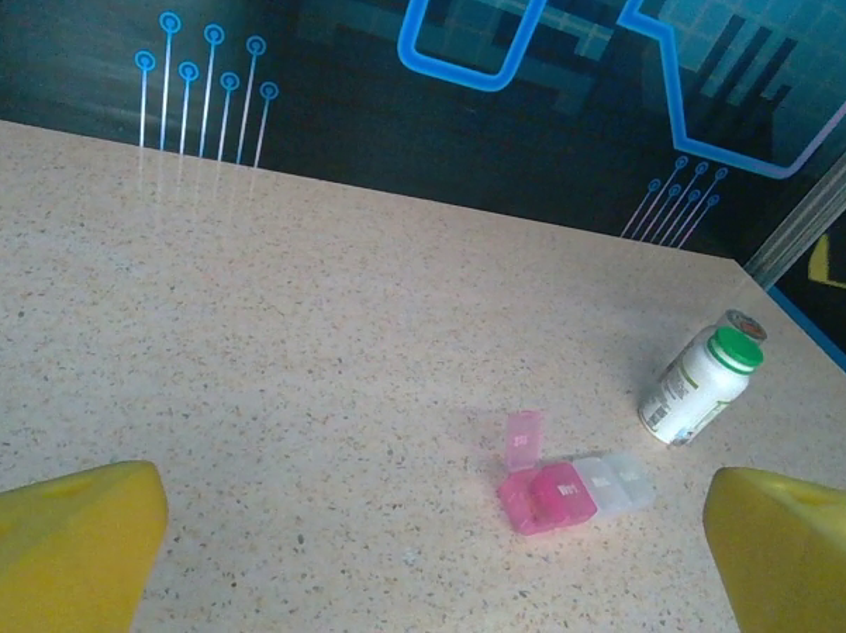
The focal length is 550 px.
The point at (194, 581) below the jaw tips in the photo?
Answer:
Yes
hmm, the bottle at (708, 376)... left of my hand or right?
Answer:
Right
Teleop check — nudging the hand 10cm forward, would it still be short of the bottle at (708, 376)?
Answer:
Yes
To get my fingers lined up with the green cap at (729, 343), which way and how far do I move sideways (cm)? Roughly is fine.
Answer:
Right by 23cm
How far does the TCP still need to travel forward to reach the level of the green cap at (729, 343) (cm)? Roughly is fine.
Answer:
30cm
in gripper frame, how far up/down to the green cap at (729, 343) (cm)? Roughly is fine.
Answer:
Down by 15cm
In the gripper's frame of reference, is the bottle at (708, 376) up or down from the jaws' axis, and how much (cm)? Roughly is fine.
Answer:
Down by 18cm
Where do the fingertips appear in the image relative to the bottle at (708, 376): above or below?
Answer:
Below
